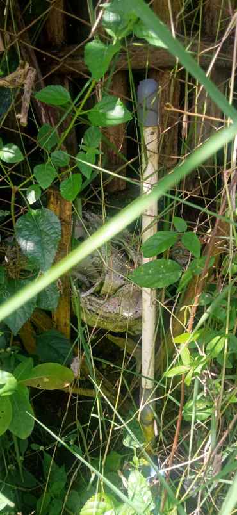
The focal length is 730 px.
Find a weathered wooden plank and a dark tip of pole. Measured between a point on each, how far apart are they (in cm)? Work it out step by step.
Weathered wooden plank: pixel (138, 57), depth ≈ 176.5 cm
Dark tip of pole: pixel (148, 102), depth ≈ 164.0 cm
Offset in the image plane ≈ 13.6 cm
Depth offset = 176.5 − 164.0 = 12.5 cm
Straight-line distance = √(offset in the image plane² + depth offset²) = √(13.6² + 12.5²) = 18.5 cm
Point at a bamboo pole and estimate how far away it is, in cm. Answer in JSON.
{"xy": [148, 230], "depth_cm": 174.7}
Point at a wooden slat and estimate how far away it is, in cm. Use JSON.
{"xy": [61, 252], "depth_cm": 186.2}
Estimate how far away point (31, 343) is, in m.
1.996
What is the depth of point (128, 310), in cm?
191.2
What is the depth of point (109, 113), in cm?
151.5
